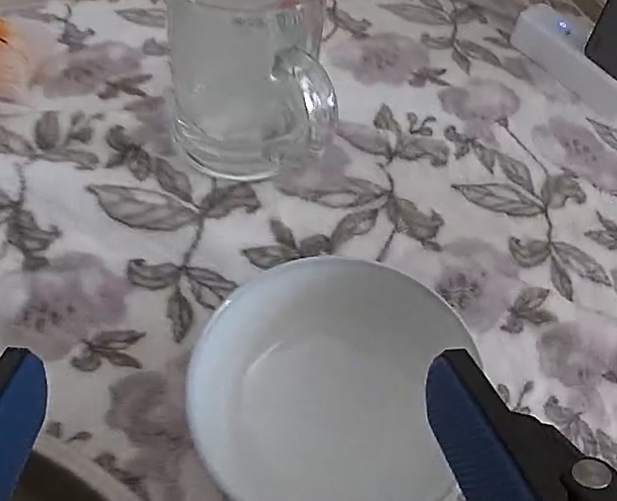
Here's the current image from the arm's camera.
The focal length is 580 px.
(1) closer to camera: point <252, 164> or point <453, 125>?
Solution: point <252, 164>
(2) Point to the floral worktop, then give the depth in inches.
Solution: <8, 214>, 11.5 inches
(3) Point <179, 261> to point <405, 436>, how far? Give it in inches.
Solution: 5.6 inches
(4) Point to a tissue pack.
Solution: can't see any tissue pack
